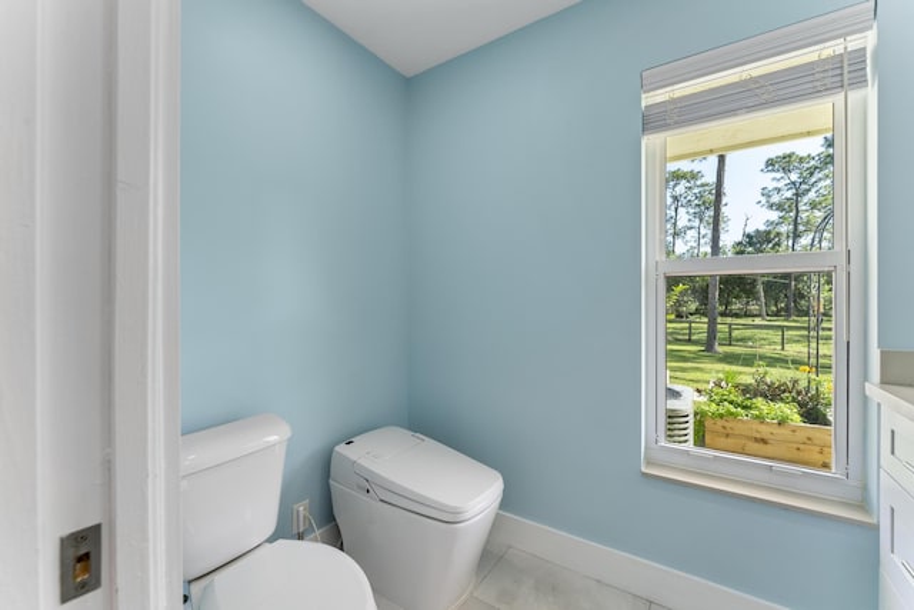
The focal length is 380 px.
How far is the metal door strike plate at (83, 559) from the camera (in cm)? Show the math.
Edge pixels: (100, 523), (62, 604)
Actual size: about 7.0 cm
Size in pixels = sqrt((100 - 62)^2 + (604 - 523)^2) = 89 px
Depth = focal length * actual size / size in pixels = 380 * 7.0 / 89 = 29.9 cm
